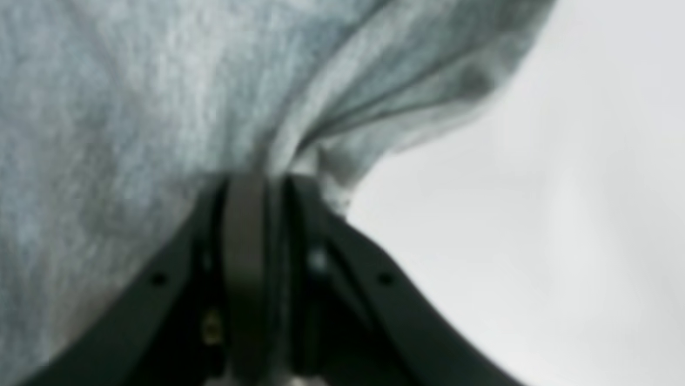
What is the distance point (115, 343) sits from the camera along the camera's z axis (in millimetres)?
64

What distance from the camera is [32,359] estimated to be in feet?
0.38

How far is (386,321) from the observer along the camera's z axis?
7.4cm

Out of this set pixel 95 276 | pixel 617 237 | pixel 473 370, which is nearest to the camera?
pixel 473 370

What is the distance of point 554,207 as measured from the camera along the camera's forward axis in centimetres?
16.4

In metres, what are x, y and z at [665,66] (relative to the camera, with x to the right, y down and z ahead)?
(0.102, -0.040, 0.172)

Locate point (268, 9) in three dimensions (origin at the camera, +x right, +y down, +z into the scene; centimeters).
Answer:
(-2.1, -5.0, 13.4)

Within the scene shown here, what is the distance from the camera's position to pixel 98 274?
11.8 cm

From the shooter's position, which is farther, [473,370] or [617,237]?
[617,237]

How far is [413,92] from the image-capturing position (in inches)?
5.24

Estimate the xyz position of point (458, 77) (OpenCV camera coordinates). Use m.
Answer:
(0.030, -0.030, 0.135)

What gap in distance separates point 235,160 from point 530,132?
0.318 ft

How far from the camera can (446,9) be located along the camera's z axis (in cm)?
13.5

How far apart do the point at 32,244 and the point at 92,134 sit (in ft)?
0.11

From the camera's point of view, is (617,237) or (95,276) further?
(617,237)

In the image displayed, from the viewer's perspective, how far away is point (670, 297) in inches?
6.40

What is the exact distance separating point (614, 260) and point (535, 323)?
3.2cm

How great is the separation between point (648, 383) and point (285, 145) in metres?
0.14

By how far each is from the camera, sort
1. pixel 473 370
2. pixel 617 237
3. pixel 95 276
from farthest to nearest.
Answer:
pixel 617 237
pixel 95 276
pixel 473 370

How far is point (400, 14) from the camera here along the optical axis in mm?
131

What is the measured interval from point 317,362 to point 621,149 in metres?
0.13

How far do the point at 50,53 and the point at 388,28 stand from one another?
0.09 metres
